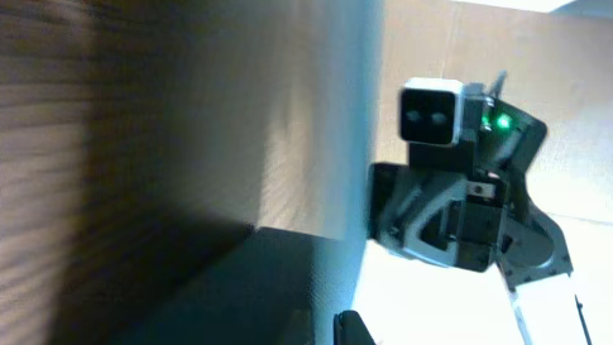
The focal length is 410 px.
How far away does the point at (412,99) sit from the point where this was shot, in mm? 278 mm
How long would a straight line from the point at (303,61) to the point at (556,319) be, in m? 0.341 m
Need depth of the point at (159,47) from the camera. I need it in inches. 6.0 in
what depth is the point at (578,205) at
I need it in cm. 88.0 cm
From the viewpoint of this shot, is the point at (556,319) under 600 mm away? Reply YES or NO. YES
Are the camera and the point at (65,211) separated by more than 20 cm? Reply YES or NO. NO
